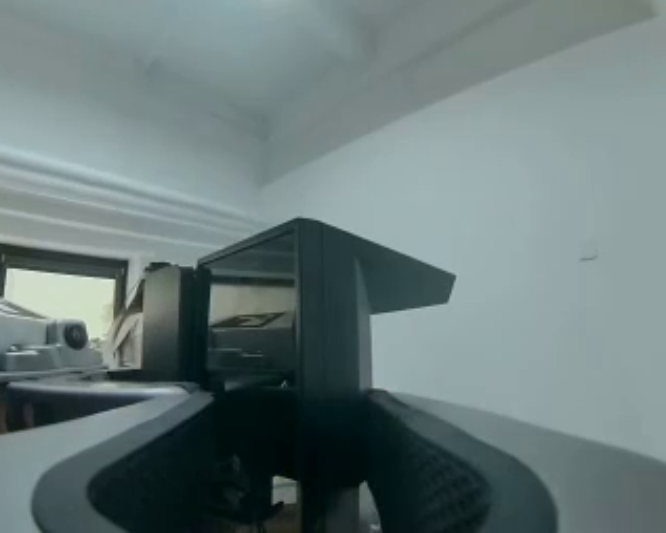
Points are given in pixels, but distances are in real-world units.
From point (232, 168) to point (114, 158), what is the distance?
1027 millimetres

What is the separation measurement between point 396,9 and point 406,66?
19.77 inches

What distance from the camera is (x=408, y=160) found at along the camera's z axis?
6.397 feet

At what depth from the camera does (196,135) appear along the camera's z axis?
234.1 cm

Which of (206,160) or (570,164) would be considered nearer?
(570,164)

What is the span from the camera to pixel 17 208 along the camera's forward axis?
4.450 feet

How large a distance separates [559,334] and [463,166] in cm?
101.2

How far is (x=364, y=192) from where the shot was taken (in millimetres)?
2135

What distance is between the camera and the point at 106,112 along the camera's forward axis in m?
1.752

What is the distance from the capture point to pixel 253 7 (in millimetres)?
1731

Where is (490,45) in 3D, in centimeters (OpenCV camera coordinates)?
(106.5, -138.3, 169.1)

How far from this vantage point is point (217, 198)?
247.0 cm

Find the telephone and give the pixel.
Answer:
(326, 328)

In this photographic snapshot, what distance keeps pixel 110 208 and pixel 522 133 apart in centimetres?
235.6

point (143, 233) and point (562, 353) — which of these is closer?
point (562, 353)

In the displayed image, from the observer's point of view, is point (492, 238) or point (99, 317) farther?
point (99, 317)

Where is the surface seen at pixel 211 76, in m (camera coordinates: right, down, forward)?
(-1.011, -1.623, 2.281)

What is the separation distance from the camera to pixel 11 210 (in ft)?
4.371
